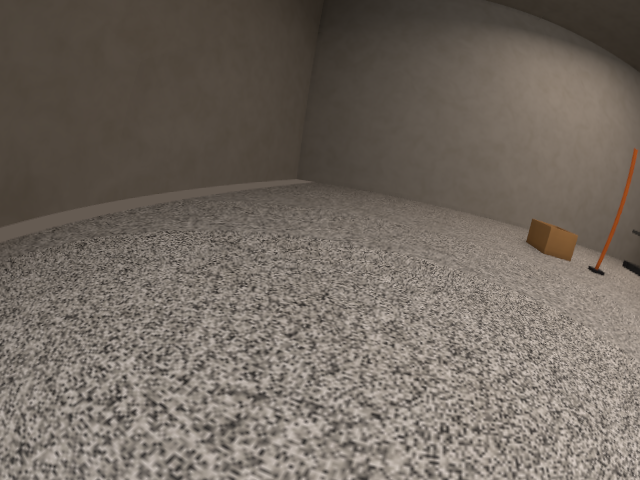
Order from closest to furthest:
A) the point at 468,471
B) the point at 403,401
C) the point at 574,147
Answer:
the point at 468,471 → the point at 403,401 → the point at 574,147

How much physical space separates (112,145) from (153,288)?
169.8cm

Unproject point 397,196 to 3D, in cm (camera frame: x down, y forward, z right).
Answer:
(-79.9, 468.6, 142.4)

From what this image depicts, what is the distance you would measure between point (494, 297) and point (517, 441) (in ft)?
2.607

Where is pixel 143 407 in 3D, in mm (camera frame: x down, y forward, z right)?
(307, 341, -323)

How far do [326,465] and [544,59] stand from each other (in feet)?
20.912

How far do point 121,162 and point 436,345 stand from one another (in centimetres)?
245.0

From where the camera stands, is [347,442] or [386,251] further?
[386,251]

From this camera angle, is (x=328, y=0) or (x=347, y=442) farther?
(x=328, y=0)

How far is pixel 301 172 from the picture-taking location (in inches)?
204.31

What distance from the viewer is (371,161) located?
468.9cm

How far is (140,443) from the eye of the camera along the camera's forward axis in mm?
270

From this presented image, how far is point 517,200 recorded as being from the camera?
390.7cm

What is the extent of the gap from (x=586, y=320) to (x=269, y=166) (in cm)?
426.9

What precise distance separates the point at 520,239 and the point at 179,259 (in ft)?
11.481

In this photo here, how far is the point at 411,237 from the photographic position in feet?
6.060

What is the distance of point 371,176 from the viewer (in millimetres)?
4758

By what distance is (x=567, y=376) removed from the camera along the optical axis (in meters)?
0.477

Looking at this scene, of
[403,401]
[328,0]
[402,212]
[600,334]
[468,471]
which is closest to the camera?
[468,471]

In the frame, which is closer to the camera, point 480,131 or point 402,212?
point 402,212

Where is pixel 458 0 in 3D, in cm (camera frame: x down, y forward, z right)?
(-474.9, 319.3, 274.6)

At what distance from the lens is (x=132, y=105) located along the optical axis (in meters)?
1.636

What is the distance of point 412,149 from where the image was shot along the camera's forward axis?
14.389ft
